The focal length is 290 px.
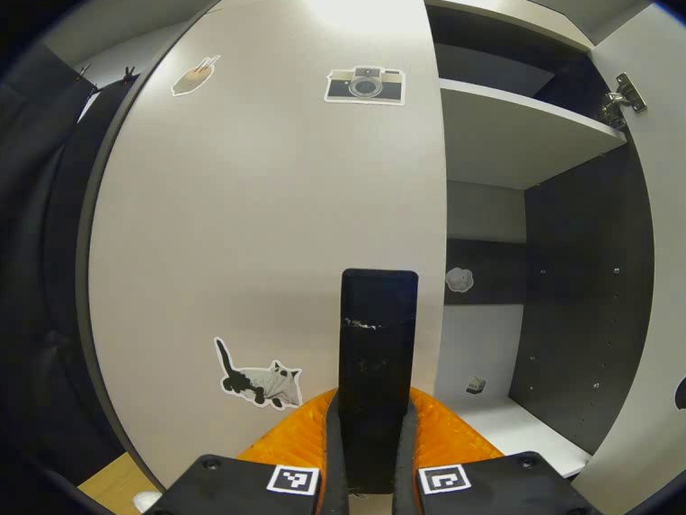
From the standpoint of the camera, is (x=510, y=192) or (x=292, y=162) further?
(x=510, y=192)

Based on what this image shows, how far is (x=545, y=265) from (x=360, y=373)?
386 millimetres

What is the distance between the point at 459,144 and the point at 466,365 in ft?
1.28

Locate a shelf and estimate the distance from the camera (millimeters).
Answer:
(521, 124), 216 millimeters

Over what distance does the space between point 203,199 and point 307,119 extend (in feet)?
0.28

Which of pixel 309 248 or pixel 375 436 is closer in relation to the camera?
pixel 375 436

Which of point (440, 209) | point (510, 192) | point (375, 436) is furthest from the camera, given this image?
point (510, 192)

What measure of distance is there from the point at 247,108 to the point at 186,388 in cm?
21.7

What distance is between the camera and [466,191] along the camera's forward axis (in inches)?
15.79

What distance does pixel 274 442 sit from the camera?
0.284ft

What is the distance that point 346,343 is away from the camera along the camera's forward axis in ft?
0.37

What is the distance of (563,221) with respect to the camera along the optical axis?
308mm

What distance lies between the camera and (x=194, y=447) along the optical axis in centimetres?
15.6

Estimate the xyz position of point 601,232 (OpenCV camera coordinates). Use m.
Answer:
(0.299, -0.034, 0.233)

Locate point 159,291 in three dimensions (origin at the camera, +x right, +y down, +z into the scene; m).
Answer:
(-0.120, 0.024, 0.159)

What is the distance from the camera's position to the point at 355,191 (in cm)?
15.2

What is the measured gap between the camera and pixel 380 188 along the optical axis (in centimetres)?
15.1

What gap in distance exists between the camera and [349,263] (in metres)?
0.15
